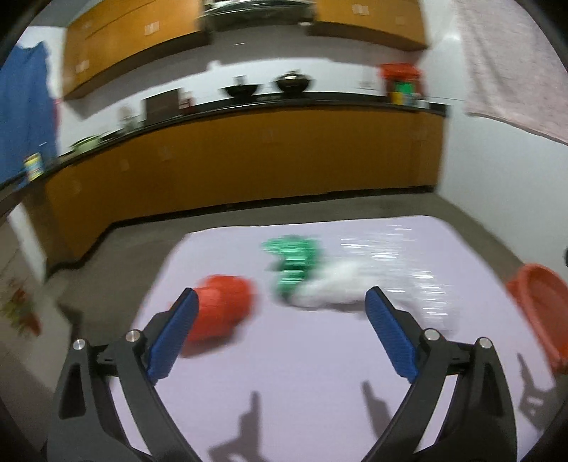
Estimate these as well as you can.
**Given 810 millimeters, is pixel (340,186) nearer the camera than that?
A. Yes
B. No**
B

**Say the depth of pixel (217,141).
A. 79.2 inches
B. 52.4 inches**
B

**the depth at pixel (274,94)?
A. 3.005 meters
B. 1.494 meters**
B

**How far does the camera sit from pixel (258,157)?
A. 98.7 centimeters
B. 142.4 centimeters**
B

